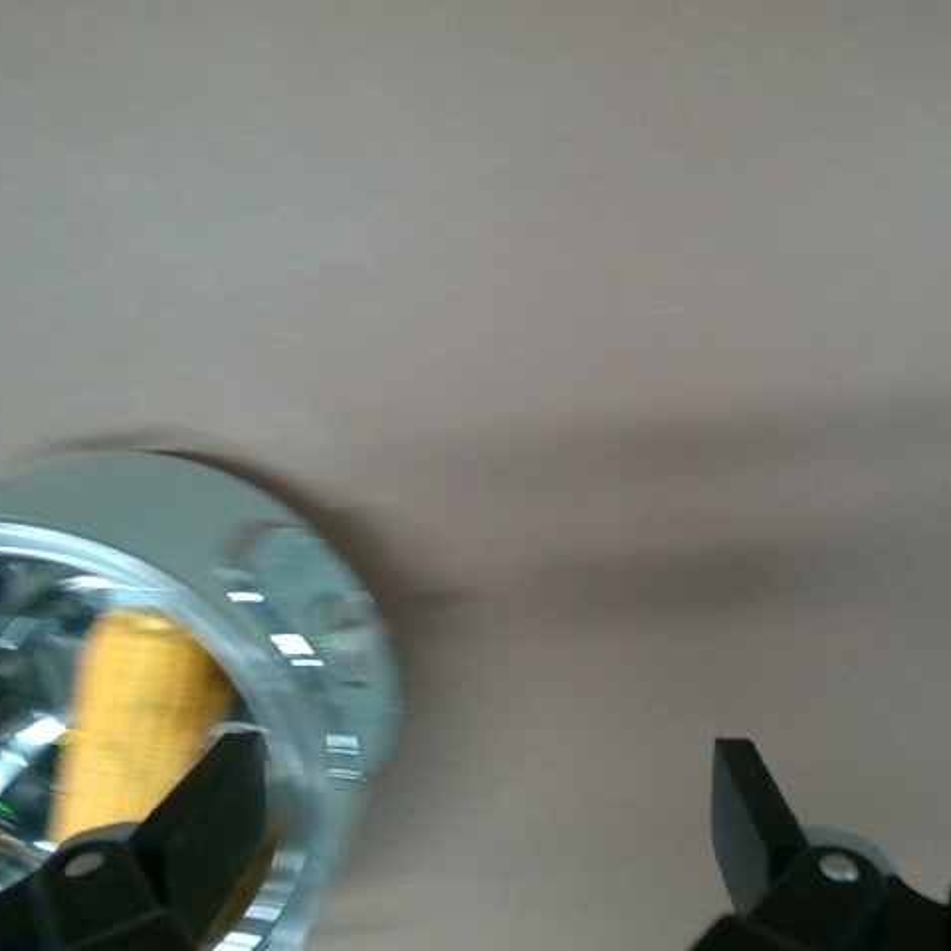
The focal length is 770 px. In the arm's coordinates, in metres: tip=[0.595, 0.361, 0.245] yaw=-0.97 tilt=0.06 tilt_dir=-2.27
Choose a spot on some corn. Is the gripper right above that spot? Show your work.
Corn: pixel (151, 692)
Spot straight below the gripper: (513, 511)
Offset right in the picture ≈ -0.155 m
Offset up in the picture ≈ -0.058 m
Picture right, in the arm's axes = (cos(yaw), sin(yaw)) = (cos(-0.97), sin(-0.97)) = (0.565, -0.825)
Picture up, in the arm's axes = (-sin(yaw), cos(yaw)) = (0.825, 0.565)
Move = offset right × picture right + offset up × picture up = -0.155 × (0.565, -0.825) + (-0.058) × (0.825, 0.565) = (-0.135, 0.095) m
Target = tip + move = (0.595, 0.361) + (-0.135, 0.095) = (0.460, 0.456) m
Distance to move = √((-0.135)² + 0.095²) = 0.165 m
Lined up (within 0.02 m)? 0.165 ≥ 0.02, so no
